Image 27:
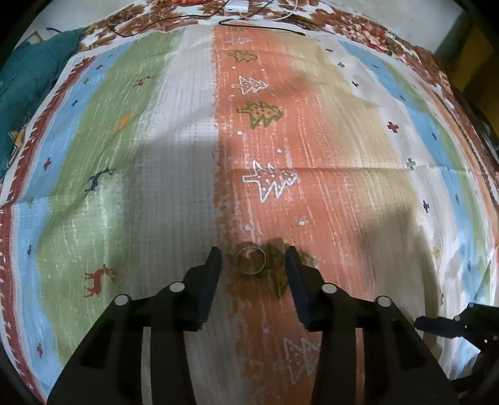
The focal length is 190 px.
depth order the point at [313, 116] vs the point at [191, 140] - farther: the point at [313, 116]
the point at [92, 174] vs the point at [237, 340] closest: the point at [237, 340]
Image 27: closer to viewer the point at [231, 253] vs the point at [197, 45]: the point at [231, 253]
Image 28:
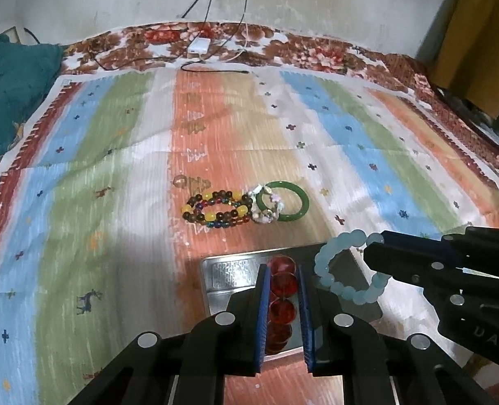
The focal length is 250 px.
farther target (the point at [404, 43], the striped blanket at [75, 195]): the point at [404, 43]
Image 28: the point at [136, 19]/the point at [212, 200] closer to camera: the point at [212, 200]
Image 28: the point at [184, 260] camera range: 11 inches
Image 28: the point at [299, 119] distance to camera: 20 inches
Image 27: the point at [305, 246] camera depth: 5 inches
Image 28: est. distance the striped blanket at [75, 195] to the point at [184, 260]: 8 inches
